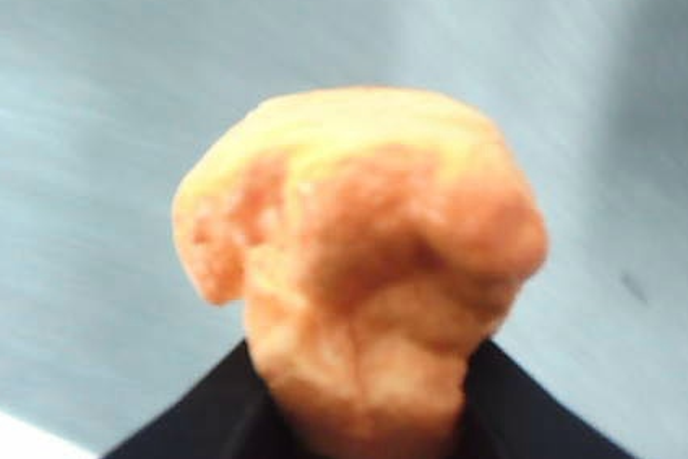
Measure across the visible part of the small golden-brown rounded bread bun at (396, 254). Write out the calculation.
Physical size ≈ 3.8 cm
Opposite edges: (251, 356), (518, 169)
Size in pixels = √((518 - 251)² + (356 - 169)²) = 326 px
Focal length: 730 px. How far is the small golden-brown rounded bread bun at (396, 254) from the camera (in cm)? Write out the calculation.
Depth = focal length · physical size / size in pixels = 730 · 3.8 / 326 = 8.5 cm
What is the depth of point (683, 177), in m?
0.236
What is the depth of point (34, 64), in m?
0.342
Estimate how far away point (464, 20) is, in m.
0.264
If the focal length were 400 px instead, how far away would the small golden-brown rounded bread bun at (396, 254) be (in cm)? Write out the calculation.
Depth = focal length · physical size / size in pixels = 400 · 3.8 / 326 = 4.7 cm
